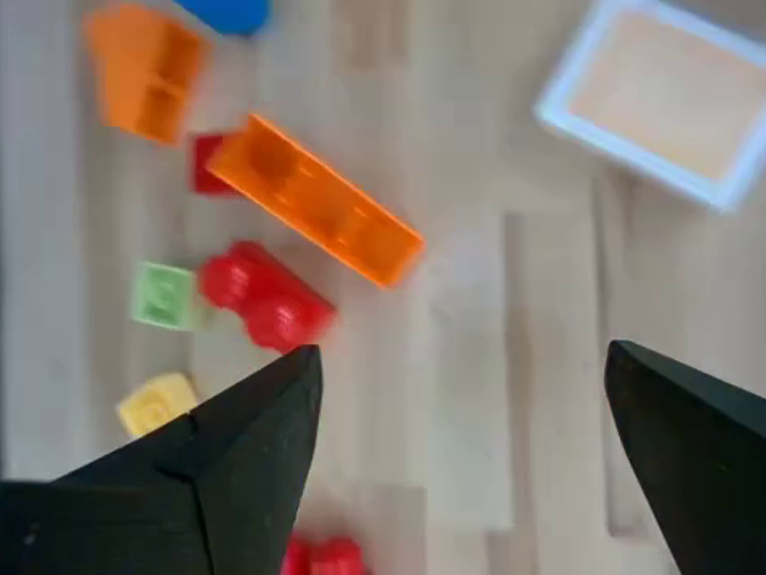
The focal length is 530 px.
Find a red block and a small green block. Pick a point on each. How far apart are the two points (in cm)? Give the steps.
Red block: pixel (260, 298), depth ~ 24.8 cm
Small green block: pixel (164, 295), depth ~ 27.5 cm
Difference across the image ~ 6.0 cm
Depth difference = 27.5 - 24.8 = 2.7 cm
Total distance = sqrt(difference across the image**2 + depth difference**2) = sqrt(6.0**2 + 2.7**2) = 6.6 cm
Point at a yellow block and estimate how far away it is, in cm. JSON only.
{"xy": [161, 404], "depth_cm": 27.5}
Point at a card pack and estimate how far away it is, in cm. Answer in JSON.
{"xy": [677, 101], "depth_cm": 21.9}
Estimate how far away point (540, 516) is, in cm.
25.0
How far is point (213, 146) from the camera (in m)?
0.270
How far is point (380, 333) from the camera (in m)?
0.269
